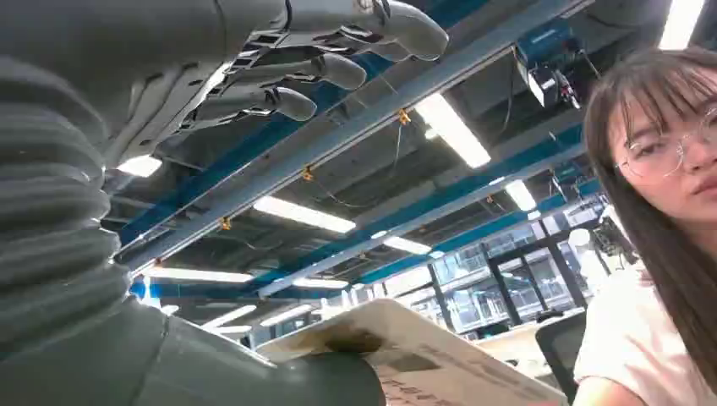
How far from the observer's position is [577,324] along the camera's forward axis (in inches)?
34.03
